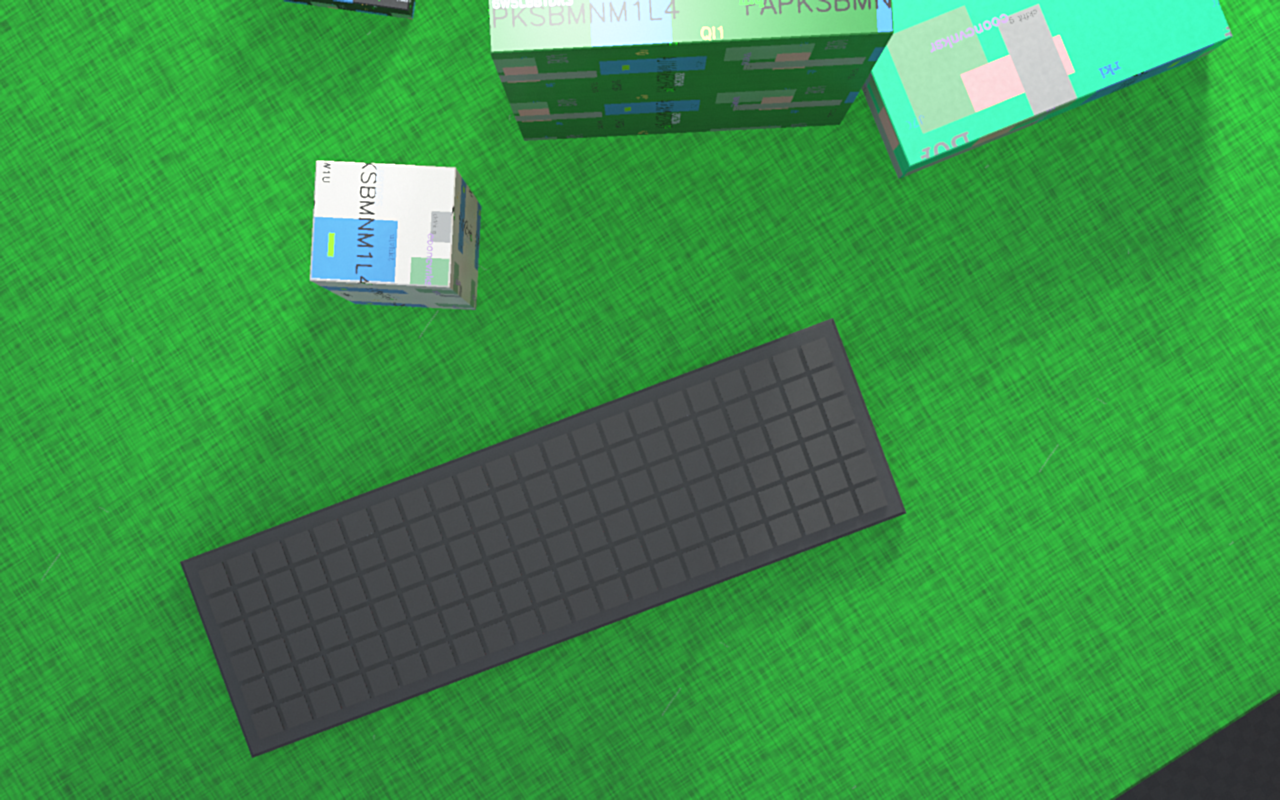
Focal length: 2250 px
From the camera, how far is the box located at x=682, y=63? No need to be exact.
116 centimetres
From the camera, how far is pixel x=683, y=410? No need to be exact.
140 centimetres
From the camera, how far is the keyboard located at x=542, y=537? No need to be exact.
140 centimetres
From the camera, how far is pixel x=1171, y=737? No need to be exact.
141 centimetres
From the camera, how far is pixel x=1023, y=45? No need to be exact.
136 centimetres
